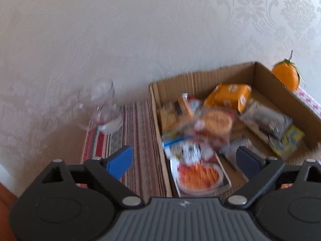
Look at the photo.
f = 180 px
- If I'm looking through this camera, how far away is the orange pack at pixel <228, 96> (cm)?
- about 33.7cm
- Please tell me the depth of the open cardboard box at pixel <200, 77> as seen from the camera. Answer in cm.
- about 37.3cm
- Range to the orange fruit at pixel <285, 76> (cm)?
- about 37.6cm
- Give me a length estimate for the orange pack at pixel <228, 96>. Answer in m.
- about 0.082m
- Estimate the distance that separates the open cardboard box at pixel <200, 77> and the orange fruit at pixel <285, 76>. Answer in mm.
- about 207mm
